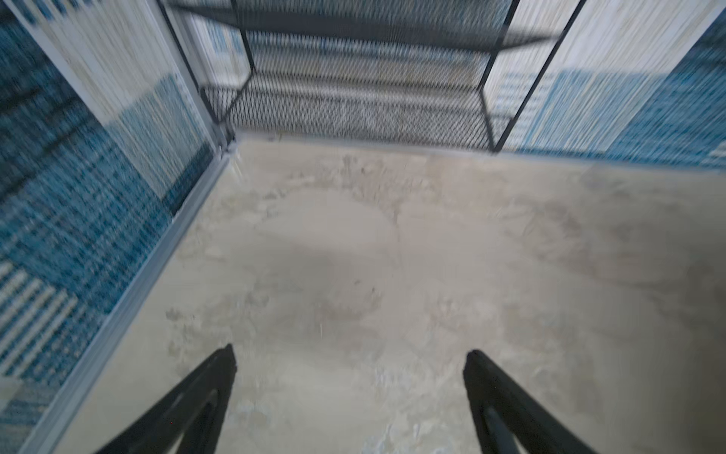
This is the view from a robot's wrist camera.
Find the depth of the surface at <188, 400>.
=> 6.7 centimeters.
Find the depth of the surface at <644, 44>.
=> 30.0 centimeters.
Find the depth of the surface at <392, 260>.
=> 27.9 centimeters.
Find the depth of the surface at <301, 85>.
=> 36.7 centimeters.
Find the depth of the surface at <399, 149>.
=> 39.3 centimeters.
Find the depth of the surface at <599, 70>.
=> 32.3 centimeters.
